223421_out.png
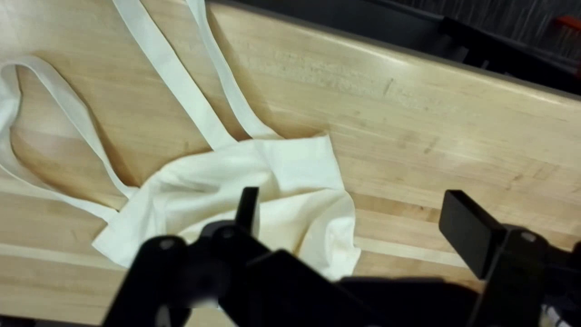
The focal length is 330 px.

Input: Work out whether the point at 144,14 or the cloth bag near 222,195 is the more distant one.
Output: cloth bag near 222,195
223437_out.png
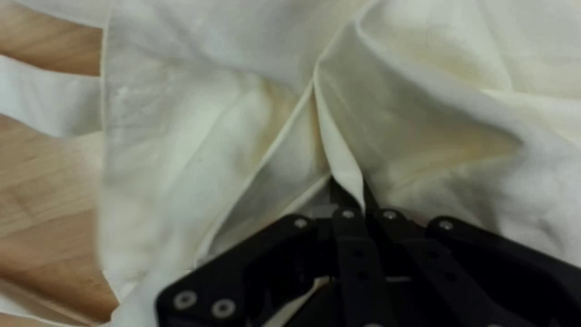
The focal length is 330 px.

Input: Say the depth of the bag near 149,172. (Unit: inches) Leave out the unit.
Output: 7.0
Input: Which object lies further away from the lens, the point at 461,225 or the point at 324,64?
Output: point at 324,64
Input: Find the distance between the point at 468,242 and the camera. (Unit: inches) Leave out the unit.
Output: 4.3
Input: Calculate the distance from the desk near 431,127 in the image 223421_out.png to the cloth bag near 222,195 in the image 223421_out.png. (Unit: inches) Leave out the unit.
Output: 10.2
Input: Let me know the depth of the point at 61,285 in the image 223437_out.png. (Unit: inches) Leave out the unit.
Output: 8.2
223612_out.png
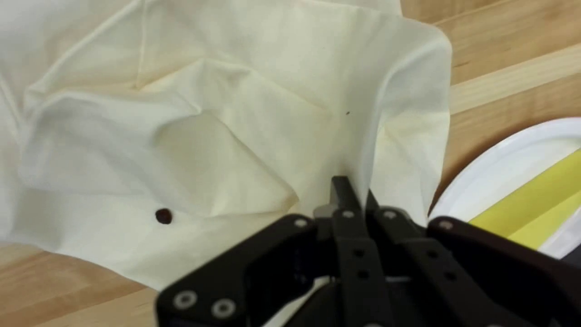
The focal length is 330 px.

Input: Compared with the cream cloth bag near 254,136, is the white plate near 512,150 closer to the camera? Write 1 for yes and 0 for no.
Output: 0
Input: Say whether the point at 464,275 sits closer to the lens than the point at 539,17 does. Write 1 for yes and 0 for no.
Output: 1
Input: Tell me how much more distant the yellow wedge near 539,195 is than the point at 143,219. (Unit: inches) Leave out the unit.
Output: 2.4
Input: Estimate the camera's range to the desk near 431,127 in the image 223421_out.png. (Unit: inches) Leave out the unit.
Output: 15.4
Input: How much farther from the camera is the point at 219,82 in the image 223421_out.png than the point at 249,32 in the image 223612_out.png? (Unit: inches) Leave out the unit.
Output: 5.8
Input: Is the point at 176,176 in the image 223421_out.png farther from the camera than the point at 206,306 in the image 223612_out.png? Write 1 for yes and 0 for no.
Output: 1
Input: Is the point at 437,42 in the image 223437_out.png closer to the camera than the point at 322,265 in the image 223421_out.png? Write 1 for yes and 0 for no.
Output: 1
